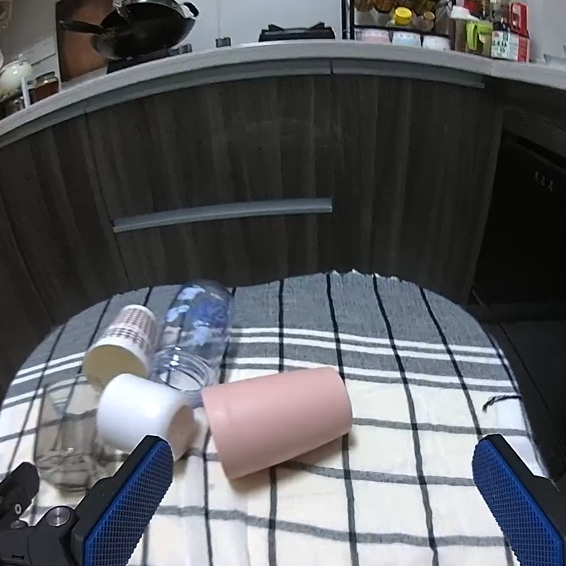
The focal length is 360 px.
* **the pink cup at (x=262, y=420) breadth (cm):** 6.4
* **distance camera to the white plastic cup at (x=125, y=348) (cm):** 29.8
